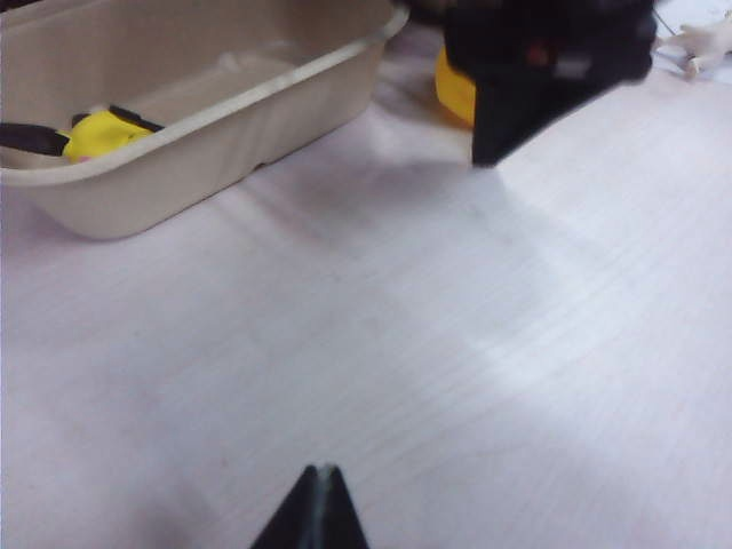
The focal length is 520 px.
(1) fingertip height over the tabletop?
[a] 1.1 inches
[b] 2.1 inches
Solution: b
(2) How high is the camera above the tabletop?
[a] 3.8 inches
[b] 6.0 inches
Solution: b
